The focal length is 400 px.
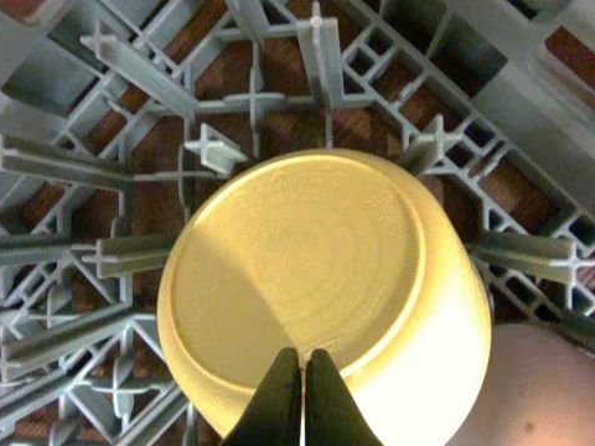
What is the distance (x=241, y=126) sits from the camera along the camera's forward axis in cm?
21.4

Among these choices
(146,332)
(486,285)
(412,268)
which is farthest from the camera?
(146,332)

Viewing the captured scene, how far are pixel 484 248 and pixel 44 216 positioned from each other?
9.21 inches

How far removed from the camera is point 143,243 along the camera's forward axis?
0.508ft

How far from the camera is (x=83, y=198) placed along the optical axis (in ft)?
0.74

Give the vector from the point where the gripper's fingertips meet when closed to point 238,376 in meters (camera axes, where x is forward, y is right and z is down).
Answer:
(0.015, -0.016, 0.007)

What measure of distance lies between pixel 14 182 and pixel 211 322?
0.559 ft

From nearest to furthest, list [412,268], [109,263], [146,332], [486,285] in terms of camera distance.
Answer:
[412,268] < [109,263] < [486,285] < [146,332]

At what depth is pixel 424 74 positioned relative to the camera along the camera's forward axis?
196 mm

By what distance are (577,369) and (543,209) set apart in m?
0.09

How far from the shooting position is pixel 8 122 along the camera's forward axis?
0.19m

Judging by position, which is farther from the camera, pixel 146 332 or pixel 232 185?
pixel 146 332

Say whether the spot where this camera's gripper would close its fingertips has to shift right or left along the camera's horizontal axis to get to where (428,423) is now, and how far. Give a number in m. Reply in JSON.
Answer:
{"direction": "right", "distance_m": 0.037}

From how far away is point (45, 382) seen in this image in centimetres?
21.2

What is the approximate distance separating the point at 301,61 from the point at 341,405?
0.18 meters

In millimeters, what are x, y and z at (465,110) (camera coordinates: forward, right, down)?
(196, 82, -55)

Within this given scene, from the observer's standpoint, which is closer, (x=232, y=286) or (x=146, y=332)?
(x=232, y=286)

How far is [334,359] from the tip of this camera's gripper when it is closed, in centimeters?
1.3

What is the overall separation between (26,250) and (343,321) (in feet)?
0.53

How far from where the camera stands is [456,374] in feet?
0.37

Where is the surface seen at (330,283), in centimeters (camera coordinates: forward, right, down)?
(11.3, 0.9, 1.7)

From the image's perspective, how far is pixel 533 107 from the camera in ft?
0.52

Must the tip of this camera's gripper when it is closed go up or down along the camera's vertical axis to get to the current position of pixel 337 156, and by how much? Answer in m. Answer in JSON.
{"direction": "up", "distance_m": 0.055}

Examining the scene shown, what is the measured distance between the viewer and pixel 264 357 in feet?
0.36

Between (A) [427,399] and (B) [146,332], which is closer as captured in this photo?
(A) [427,399]

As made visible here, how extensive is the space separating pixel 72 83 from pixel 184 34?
0.07 metres

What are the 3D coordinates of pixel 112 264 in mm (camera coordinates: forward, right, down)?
(137, -63, 14)
